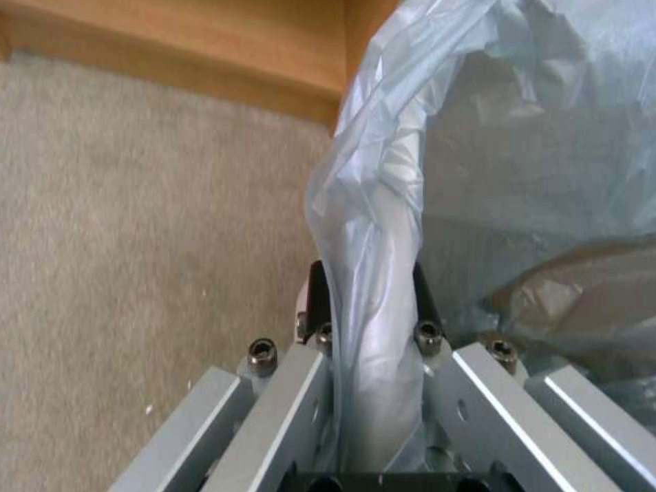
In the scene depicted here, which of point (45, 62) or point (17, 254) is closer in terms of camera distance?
point (17, 254)

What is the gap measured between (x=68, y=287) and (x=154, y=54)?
19.9 cm

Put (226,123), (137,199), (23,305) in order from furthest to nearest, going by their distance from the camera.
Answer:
1. (226,123)
2. (137,199)
3. (23,305)

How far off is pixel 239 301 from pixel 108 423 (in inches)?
5.76

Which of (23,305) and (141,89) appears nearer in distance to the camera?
(23,305)

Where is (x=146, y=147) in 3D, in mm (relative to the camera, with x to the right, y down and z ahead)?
(-207, -84, 382)

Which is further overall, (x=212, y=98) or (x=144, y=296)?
(x=212, y=98)

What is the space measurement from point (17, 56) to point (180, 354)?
299 millimetres

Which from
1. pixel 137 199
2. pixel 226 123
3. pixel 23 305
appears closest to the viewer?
pixel 23 305

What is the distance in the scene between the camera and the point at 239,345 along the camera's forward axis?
1.198ft

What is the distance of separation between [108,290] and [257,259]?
151 mm

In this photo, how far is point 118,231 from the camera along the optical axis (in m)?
0.352

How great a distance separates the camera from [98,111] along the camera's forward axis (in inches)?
14.65

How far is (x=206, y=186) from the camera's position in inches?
15.56

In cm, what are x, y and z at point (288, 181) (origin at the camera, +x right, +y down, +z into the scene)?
(-5.0, -6.2, 43.1)

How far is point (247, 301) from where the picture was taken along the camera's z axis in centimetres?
37.9

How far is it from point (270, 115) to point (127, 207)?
7.45 inches

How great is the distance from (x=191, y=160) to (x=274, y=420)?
14.56 inches

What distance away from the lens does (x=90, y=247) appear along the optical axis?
340mm

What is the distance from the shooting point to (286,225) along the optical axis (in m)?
0.416

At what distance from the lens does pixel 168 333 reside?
1.136 feet

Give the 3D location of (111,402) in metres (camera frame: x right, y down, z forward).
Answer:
(-0.203, 0.110, 0.314)

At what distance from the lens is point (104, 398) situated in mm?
313
